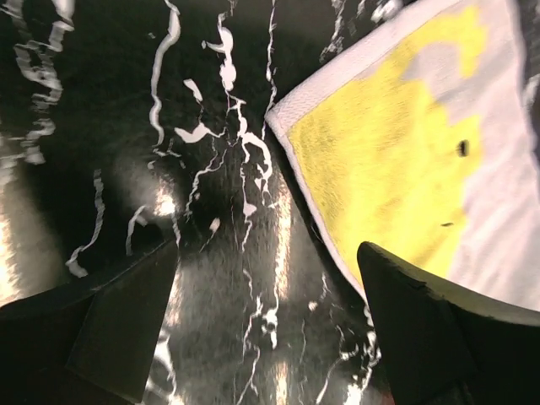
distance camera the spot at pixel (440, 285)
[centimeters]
Estimated at 9.2 cm.
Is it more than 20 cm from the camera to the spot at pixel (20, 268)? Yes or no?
No.
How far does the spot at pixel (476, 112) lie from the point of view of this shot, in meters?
Looks like 0.263 m.
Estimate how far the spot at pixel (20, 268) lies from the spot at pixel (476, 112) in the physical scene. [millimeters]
I get 316 mm.
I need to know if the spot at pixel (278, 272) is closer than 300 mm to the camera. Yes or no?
Yes.
